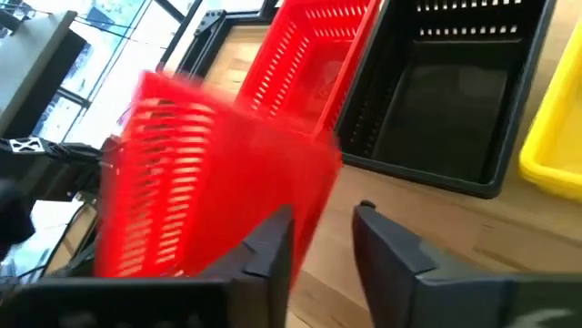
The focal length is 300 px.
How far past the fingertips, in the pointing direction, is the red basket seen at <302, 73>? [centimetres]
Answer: 29.7
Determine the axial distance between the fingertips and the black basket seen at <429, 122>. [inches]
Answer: 7.8
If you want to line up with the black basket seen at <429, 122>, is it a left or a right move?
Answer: right
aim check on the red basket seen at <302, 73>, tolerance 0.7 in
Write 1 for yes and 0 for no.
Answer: 0
